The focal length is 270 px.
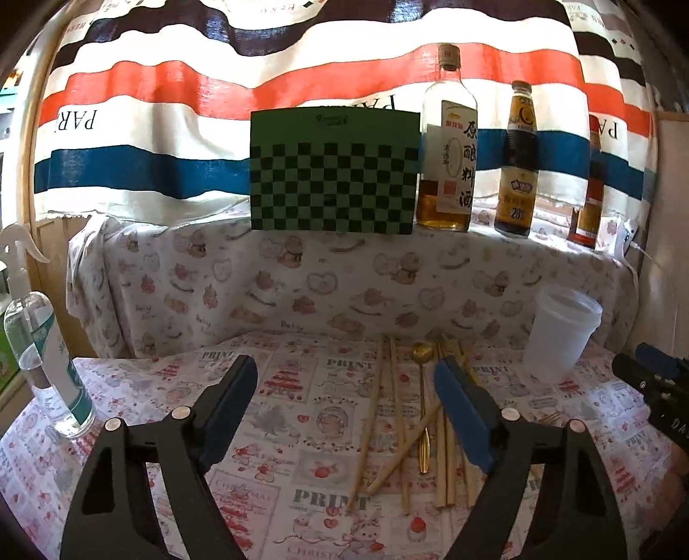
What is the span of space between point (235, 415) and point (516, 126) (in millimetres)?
434

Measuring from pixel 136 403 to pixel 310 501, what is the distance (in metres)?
0.211

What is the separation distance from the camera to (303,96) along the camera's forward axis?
11.46 inches

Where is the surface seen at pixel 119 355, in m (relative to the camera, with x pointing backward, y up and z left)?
(-0.353, -0.127, 0.419)

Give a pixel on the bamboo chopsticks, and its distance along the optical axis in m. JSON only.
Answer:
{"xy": [367, 427], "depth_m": 0.208}

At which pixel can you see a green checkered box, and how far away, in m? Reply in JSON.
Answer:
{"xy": [334, 170], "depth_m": 0.244}

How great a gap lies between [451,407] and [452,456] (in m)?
0.133

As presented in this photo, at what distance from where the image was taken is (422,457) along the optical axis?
17.5 cm

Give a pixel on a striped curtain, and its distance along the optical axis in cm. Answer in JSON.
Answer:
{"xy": [172, 108], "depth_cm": 22.9}

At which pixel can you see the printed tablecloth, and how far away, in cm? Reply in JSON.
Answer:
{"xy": [302, 414], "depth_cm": 22.2}

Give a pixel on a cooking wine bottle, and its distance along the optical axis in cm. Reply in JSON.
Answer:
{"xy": [448, 147], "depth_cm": 25.7}

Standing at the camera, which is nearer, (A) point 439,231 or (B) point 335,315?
(A) point 439,231

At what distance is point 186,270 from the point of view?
318 mm

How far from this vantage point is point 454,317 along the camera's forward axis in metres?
0.327

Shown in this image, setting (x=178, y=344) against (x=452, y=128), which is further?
(x=178, y=344)

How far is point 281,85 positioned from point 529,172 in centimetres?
36.1

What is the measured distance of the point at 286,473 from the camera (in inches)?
6.35

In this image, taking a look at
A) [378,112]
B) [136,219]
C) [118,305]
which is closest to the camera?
[378,112]

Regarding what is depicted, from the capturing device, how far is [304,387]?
0.255 m

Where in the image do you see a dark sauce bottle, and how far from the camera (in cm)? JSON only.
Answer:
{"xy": [519, 168], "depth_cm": 28.2}

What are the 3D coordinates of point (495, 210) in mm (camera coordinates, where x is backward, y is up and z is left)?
(-366, 125, -249)

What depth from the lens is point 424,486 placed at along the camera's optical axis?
15.1 cm

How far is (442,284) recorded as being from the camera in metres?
0.308
